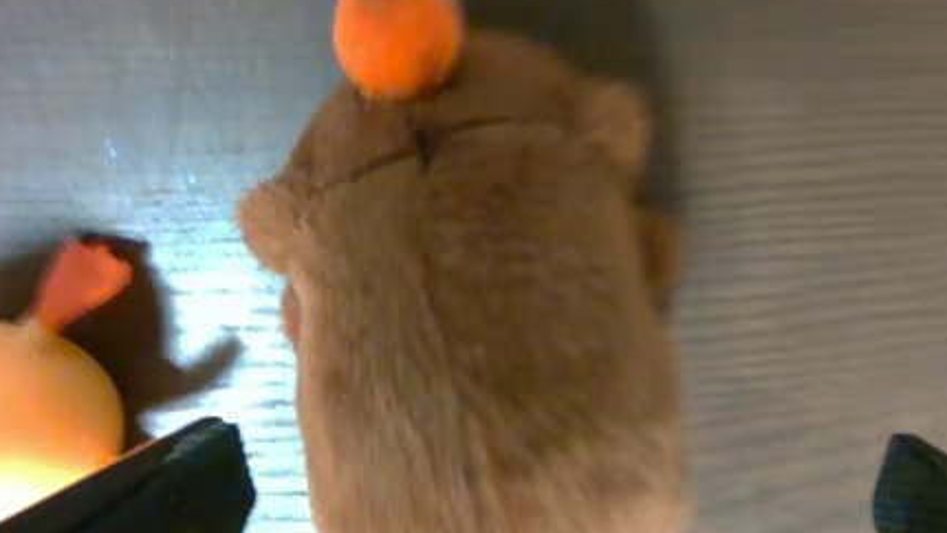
Input: How far up or down in the gripper frame must the TCP shift to be aligned with the small orange ball?
Options: down 5.1 cm | up 5.1 cm
Output: up 5.1 cm
Input: In the wrist camera image, what side-to-side and up-down translation aligns the tool tip with the brown plush toy? (Unit: centimeters)
Output: left 1.2 cm and up 2.0 cm
Input: The small orange ball sits on which side of the fingers, left or right?
Options: right | left
Output: left
Input: The brown plush toy: how far in front of the fingers, along the direction the hand points?
Options: 1.1 cm | 2.9 cm | 1.8 cm
Output: 2.9 cm
